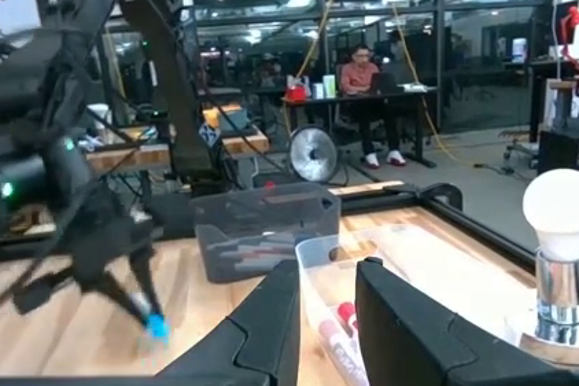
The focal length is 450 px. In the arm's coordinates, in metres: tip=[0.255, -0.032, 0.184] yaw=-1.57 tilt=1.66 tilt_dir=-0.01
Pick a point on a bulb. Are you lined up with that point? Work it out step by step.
Bulb: at (563, 210)
Going straight down, the gripper lands: below the picture
Gap right in the picture ≈ 0.199 m
Gap up in the picture ≈ 0.241 m
Picture right, in the arm's axes = (cos(yaw), sin(yaw)) = (cos(-1.57), sin(-1.57)) = (0.001, -1.000)
Picture up, in the arm's axes = (-sin(yaw), cos(yaw)) = (1.000, 0.001)
Move = gap right · picture right + gap up · picture up = 0.199 · (0.001, -1.000) + 0.241 · (1.000, 0.001) = (0.241, -0.199) m
Goal = tip + move = (0.255, -0.032) + (0.241, -0.199) = (0.496, -0.231) m
Length of the move = √(0.241² + (-0.199)²) = 0.313 m
Lined up (within 0.02 m)? 0.313 ≥ 0.02, so no
